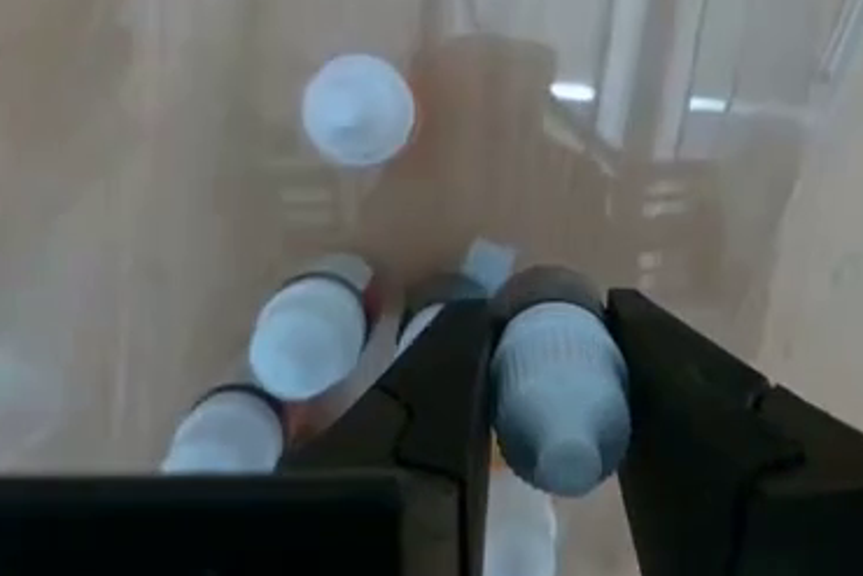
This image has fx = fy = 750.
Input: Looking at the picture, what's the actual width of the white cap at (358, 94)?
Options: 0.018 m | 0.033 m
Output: 0.018 m
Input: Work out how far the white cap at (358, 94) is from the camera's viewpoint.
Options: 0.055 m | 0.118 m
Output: 0.118 m
